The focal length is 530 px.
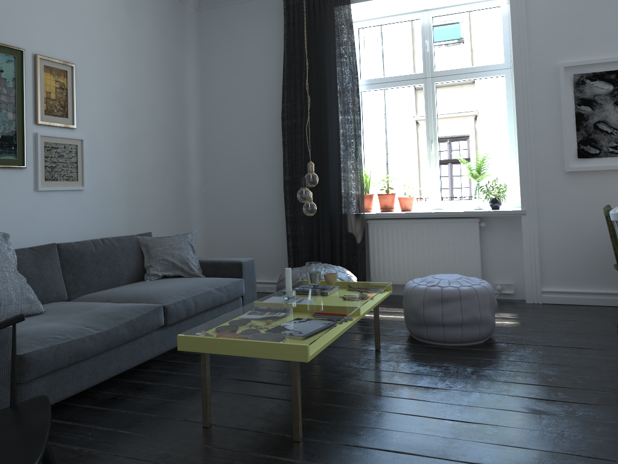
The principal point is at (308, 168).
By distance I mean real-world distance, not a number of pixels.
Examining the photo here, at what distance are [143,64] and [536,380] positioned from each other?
397 cm

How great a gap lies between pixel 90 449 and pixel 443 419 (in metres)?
1.45

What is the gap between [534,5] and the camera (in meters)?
4.47

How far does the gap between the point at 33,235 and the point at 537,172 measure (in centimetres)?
390

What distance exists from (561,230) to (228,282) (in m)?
2.72

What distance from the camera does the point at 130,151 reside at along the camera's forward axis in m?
4.61

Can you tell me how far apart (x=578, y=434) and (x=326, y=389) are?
3.69 ft

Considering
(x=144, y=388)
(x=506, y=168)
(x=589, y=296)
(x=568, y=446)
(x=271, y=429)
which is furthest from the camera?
(x=506, y=168)

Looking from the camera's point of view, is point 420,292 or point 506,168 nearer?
point 420,292

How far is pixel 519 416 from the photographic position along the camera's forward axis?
226 centimetres

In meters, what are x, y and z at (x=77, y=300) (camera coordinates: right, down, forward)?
(-1.47, 0.84, 3.37)

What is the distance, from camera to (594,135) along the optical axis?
427 cm

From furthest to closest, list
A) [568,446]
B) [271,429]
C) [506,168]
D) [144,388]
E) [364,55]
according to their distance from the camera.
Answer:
[364,55], [506,168], [144,388], [271,429], [568,446]

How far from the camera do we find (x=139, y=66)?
188 inches

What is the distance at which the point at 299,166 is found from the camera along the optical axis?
5054 millimetres

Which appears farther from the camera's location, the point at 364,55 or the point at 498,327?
the point at 364,55

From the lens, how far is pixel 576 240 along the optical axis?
430cm

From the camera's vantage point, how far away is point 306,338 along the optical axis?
8993 mm

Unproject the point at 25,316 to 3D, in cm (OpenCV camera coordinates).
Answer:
(-149, 77, 278)

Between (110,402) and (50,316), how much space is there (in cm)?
59

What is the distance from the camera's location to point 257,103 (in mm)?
5430

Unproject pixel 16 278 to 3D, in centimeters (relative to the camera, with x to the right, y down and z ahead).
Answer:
(-152, 57, 276)

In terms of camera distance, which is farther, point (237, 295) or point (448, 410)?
point (237, 295)
